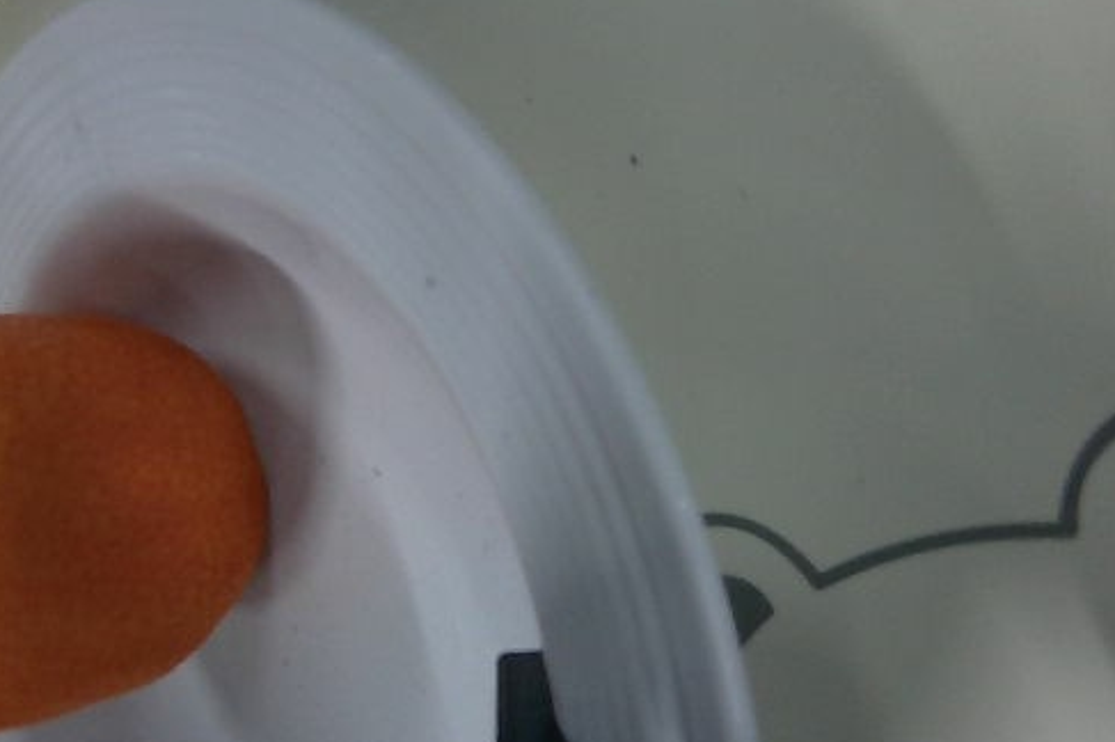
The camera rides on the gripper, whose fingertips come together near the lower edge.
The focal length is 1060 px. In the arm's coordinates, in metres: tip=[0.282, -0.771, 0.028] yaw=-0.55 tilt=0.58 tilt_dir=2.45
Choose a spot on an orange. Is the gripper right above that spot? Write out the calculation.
Orange: pixel (28, 495)
Going straight down, the gripper lands at: (641, 688)
Error right in the picture ~ -0.068 m
Error up in the picture ~ 0.037 m
Picture right, in the arm's axes = (cos(yaw), sin(yaw)) = (cos(-0.55), sin(-0.55)) = (0.853, -0.523)
Picture up, in the arm's axes = (-sin(yaw), cos(yaw)) = (0.523, 0.853)
Move = error right * picture right + error up * picture up = -0.068 * (0.853, -0.523) + 0.037 * (0.523, 0.853) = (-0.039, 0.067) m
Target = tip + move = (0.282, -0.771) + (-0.039, 0.067) = (0.243, -0.704) m
Distance to move = sqrt((-0.039)**2 + 0.067**2) = 0.078 m
Lined up (within 0.02 m)? 0.078 >= 0.02, so no
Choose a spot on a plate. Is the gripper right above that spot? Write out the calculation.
Plate: pixel (207, 163)
Going straight down, the gripper lands at: (641, 688)
Error right in the picture ~ -0.039 m
Error up in the picture ~ 0.084 m
Picture right, in the arm's axes = (cos(yaw), sin(yaw)) = (cos(-0.55), sin(-0.55)) = (0.853, -0.523)
Picture up, in the arm's axes = (-sin(yaw), cos(yaw)) = (0.523, 0.853)
Move = error right * picture right + error up * picture up = -0.039 * (0.853, -0.523) + 0.084 * (0.523, 0.853) = (0.011, 0.092) m
Target = tip + move = (0.282, -0.771) + (0.011, 0.092) = (0.293, -0.679) m
Distance to move = sqrt(0.011**2 + 0.092**2) = 0.093 m
Lined up (within 0.02 m)? 0.093 >= 0.02, so no
